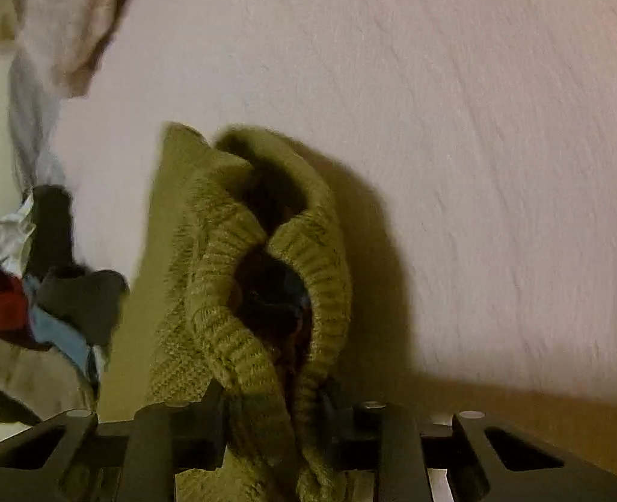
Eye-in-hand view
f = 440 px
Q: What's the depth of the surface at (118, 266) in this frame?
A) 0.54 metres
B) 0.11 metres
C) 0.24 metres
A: A
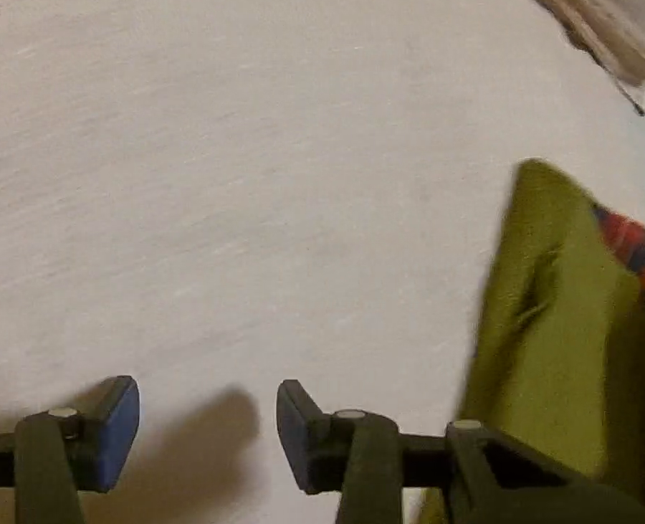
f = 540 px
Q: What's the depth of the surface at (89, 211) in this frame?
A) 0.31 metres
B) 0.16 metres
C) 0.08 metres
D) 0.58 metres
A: B
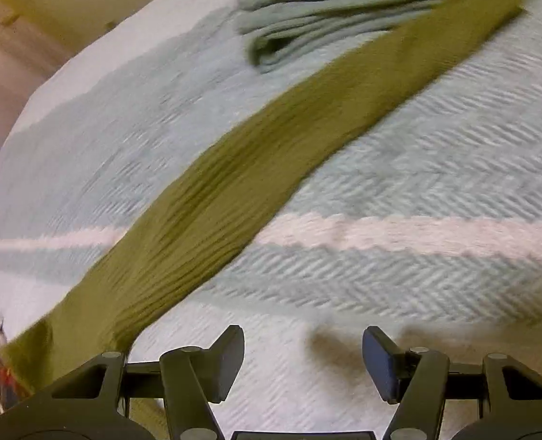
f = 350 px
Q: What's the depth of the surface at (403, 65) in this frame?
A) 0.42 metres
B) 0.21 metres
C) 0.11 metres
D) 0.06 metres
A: B
